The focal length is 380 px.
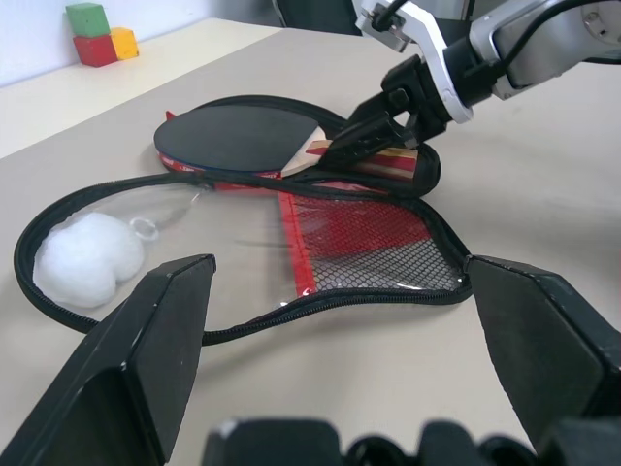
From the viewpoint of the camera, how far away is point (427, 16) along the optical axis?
256 mm

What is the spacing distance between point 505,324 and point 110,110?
48.2 centimetres

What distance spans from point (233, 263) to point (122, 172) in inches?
6.25

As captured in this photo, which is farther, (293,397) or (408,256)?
(408,256)

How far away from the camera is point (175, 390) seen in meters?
0.073

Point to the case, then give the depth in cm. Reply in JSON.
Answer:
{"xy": [320, 251], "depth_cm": 25.1}

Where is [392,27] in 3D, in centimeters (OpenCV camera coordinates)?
(5.5, -14.0, 25.6)

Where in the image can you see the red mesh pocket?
(365, 243)

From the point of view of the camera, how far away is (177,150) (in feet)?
1.146

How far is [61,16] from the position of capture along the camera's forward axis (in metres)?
0.581

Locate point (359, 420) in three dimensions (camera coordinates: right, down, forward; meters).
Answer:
(0.022, 0.086, 0.175)

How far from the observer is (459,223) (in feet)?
0.950

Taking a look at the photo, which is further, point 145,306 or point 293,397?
point 293,397

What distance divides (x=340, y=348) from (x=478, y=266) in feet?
0.401

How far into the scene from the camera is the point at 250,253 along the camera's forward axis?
0.260 meters

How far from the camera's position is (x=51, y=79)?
0.562 meters

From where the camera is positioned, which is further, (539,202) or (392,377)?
(539,202)

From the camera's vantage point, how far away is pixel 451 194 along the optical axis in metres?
0.317

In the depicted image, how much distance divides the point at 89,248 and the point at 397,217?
20.0cm
